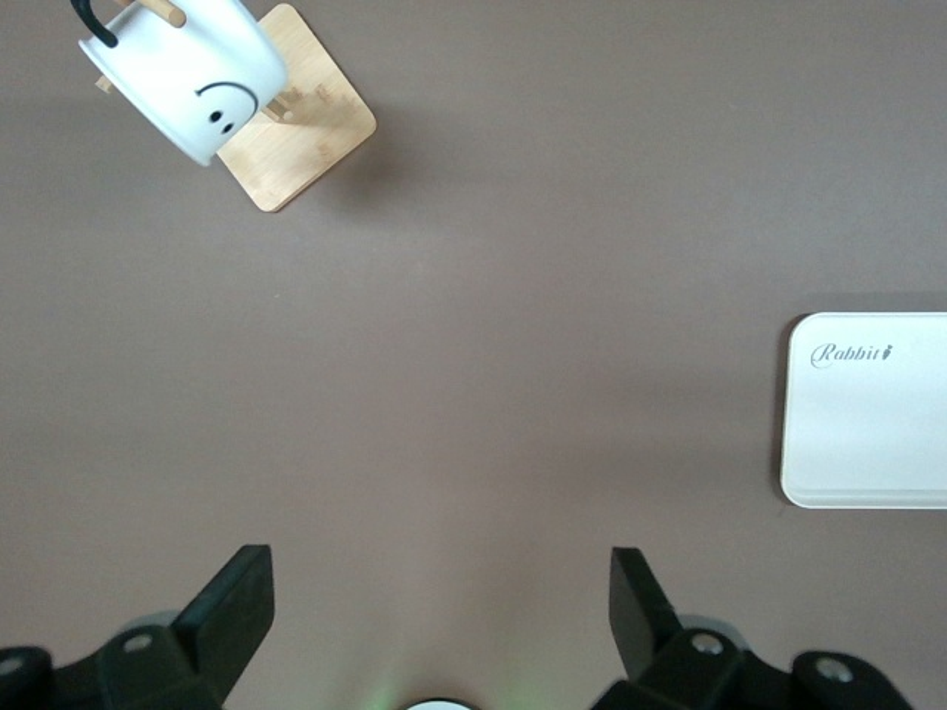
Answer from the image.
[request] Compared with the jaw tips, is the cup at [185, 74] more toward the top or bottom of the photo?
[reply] The cup at [185, 74] is nearer the top of the photo than the jaw tips.
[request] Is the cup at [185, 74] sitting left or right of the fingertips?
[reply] Looks like left.
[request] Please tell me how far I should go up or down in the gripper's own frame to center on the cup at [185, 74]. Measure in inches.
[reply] 8.5 inches up relative to the gripper axis.
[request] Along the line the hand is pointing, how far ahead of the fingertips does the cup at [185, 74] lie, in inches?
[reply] Looks like 7.4 inches.
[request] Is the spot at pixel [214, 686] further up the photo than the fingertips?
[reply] No.
